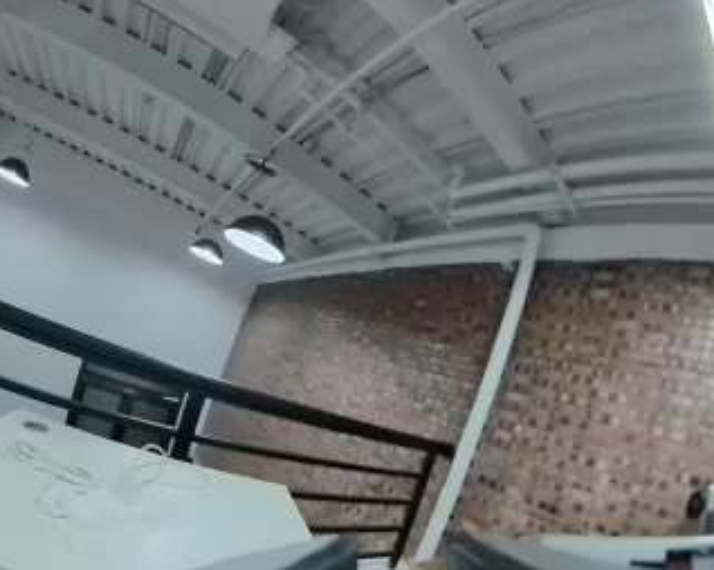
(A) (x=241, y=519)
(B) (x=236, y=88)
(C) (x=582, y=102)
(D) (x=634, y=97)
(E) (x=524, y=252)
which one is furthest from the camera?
(B) (x=236, y=88)

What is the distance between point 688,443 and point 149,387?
6756 mm

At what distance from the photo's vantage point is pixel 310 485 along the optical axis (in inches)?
106.90

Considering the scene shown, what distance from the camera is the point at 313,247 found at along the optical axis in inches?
207.07

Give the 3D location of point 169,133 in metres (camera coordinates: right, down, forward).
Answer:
(-2.112, -1.794, 3.649)

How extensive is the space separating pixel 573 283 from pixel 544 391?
2.308 feet

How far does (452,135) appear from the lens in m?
2.32

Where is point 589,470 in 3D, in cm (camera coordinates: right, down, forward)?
(114.7, 86.1, 125.4)

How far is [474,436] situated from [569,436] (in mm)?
530

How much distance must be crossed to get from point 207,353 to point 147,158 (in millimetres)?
3326

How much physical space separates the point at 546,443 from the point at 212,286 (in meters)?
5.76

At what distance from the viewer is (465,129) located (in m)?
2.21

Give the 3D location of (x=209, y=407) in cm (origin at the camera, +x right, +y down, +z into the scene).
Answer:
(-272.0, 211.1, 562.4)

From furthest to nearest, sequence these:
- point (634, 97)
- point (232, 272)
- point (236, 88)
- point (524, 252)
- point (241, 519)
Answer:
1. point (232, 272)
2. point (236, 88)
3. point (524, 252)
4. point (634, 97)
5. point (241, 519)

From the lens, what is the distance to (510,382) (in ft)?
6.06

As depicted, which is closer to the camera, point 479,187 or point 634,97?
point 634,97

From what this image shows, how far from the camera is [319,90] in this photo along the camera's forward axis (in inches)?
90.66

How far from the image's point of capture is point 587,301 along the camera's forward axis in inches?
68.14

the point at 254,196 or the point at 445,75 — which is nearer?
the point at 445,75

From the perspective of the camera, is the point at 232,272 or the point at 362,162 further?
the point at 232,272

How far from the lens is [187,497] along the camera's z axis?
620 mm

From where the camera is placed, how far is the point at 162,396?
5.29 meters

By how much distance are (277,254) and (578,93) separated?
2294 millimetres
